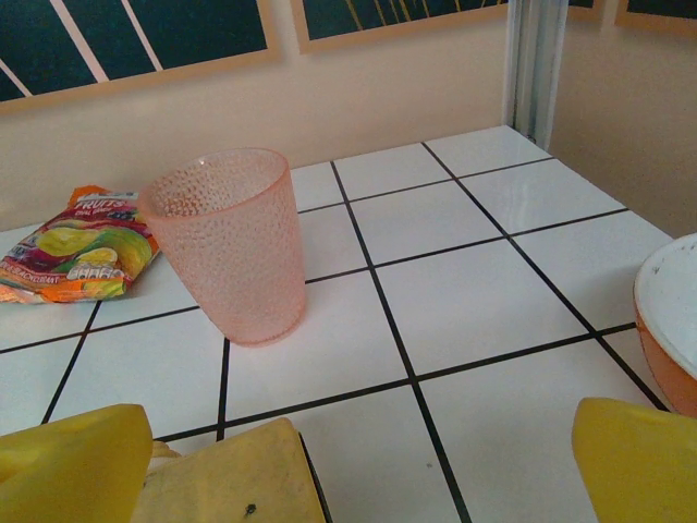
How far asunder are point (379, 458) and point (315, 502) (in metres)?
0.063

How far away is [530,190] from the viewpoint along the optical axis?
1.156 feet

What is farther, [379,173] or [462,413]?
[379,173]

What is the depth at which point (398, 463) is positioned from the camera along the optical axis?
0.186 meters

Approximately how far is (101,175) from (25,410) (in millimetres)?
297

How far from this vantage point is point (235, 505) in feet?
0.440

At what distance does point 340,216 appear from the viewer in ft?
1.192

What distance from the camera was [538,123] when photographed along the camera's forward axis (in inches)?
18.54

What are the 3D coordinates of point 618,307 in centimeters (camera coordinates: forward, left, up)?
(23.8, -15.0, -2.3)

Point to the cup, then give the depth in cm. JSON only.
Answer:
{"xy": [230, 244], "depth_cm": 20.2}

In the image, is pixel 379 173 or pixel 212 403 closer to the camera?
pixel 212 403

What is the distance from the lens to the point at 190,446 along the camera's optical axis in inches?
8.17

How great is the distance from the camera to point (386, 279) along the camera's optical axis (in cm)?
28.8

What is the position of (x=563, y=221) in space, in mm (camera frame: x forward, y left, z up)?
(311, -156, 32)

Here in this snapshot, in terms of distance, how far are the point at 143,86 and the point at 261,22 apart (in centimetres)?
13.4

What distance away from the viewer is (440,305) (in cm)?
26.0

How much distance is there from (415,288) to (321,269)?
70mm
